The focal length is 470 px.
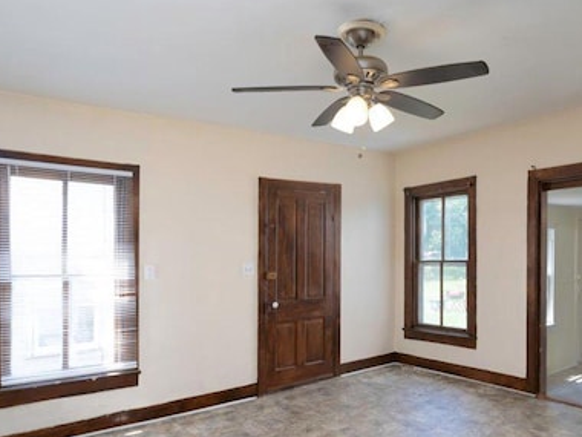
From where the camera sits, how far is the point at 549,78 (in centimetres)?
331

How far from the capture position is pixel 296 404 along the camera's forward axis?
4450 millimetres

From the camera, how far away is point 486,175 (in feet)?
15.9

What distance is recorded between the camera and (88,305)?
4007mm

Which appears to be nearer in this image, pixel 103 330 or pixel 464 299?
pixel 103 330

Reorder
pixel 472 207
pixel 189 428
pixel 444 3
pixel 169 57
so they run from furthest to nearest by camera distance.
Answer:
pixel 472 207 > pixel 189 428 > pixel 169 57 > pixel 444 3

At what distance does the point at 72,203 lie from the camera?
399 cm

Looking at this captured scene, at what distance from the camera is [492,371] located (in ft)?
15.3

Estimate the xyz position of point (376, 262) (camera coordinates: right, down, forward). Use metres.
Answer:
(1.07, 0.56, 5.76)

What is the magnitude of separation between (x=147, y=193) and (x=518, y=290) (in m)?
3.61

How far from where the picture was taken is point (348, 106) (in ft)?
8.79

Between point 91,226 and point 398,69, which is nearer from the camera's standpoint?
point 398,69

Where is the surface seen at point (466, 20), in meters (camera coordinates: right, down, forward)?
(0.95, -1.06, 2.53)

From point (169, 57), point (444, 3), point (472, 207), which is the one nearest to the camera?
point (444, 3)

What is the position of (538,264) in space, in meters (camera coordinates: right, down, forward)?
(2.40, 0.44, 4.33)

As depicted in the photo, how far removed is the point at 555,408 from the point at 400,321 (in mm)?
2182

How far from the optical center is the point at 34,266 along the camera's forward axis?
3.81 meters

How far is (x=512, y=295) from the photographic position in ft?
14.8

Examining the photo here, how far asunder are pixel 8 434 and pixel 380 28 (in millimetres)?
3780

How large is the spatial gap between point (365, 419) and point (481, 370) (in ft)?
5.32

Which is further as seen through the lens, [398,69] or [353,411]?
[353,411]

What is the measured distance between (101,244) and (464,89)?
3.15m

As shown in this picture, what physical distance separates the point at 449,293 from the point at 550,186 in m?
1.66
